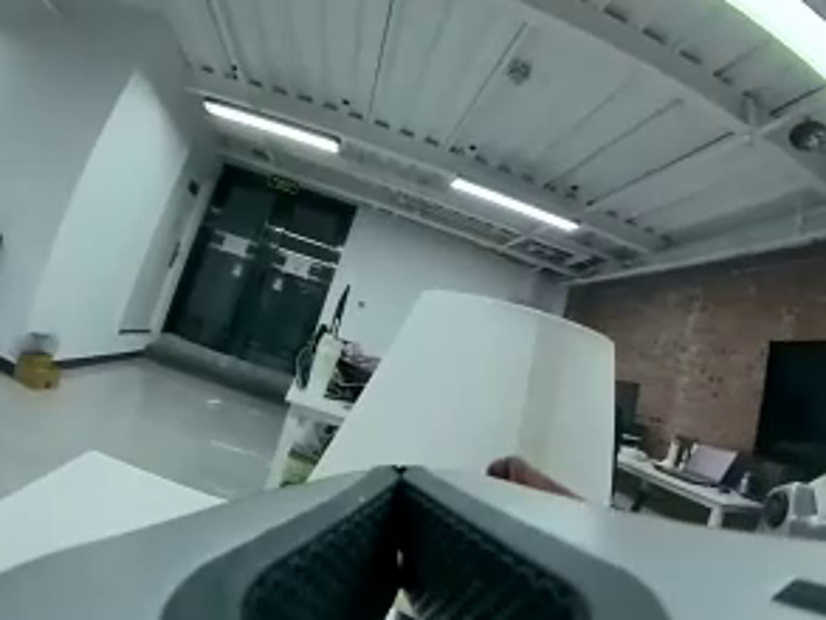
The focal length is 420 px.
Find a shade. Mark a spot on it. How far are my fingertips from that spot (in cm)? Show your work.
Where the fingertips would meet: at (418, 461), depth ≈ 11.0 cm
Shade: at (475, 393), depth ≈ 21.0 cm
Forward = object depth - fingertip depth = 21.0 - 11.0 = 10.0 cm
Right of the fingertips ≈ 3.6 cm
Down from the fingertips ≈ 1.1 cm
Straight-line distance = √(forward² + right² + down²) = √(10.0² + 3.6² + 1.1²) = 10.7 cm
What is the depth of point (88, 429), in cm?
212.1
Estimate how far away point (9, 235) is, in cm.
227.6
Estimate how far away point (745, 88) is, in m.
1.767
